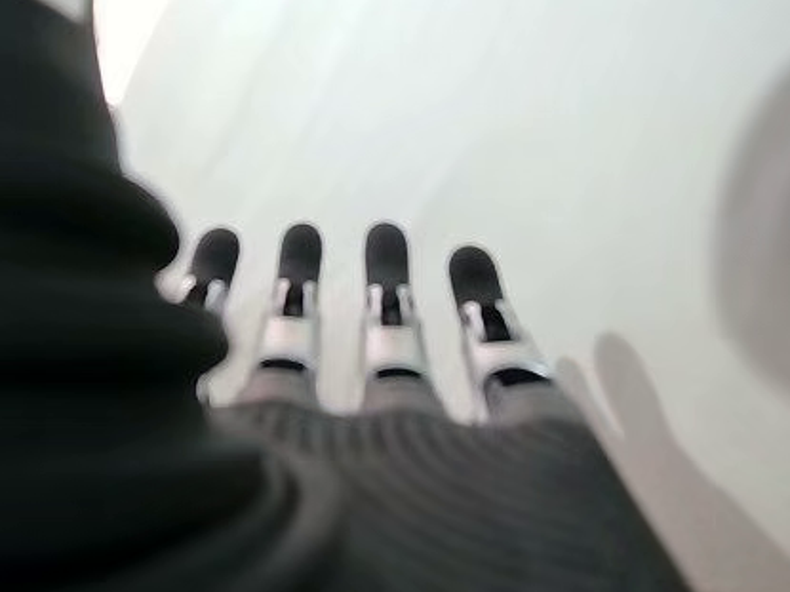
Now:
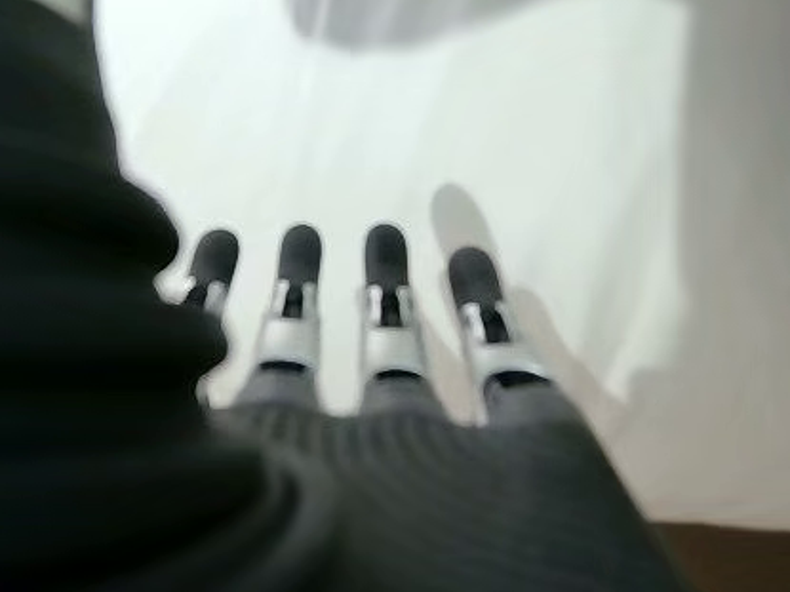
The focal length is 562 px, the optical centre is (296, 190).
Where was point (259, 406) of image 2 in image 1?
on the gripper
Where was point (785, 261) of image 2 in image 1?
out of view
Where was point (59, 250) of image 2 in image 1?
on the gripper
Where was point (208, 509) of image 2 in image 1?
on the gripper
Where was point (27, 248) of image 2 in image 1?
on the gripper
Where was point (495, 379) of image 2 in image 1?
on the gripper
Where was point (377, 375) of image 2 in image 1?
on the gripper
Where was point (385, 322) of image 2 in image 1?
on the gripper
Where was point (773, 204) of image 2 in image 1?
out of view
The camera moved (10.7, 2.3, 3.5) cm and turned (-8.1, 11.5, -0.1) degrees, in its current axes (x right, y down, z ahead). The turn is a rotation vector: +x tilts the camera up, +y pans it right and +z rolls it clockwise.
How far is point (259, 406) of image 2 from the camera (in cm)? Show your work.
Match in image 1: it moves with the camera, so can't triangulate
Estimated depth ≈ 9.4 cm
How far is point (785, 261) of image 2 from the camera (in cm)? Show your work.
Match in image 1: out of view, so can't triangulate
Estimated depth ≈ 15.4 cm
